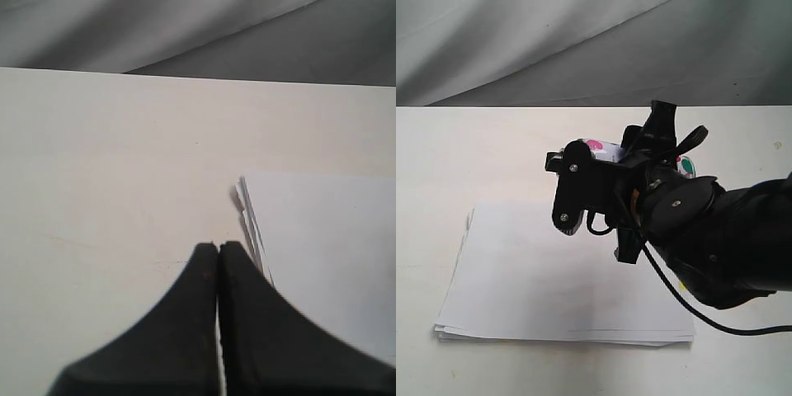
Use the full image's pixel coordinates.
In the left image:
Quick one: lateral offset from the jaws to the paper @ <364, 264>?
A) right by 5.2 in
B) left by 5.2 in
A
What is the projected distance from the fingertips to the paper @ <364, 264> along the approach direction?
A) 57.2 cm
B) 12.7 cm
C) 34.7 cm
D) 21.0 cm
D
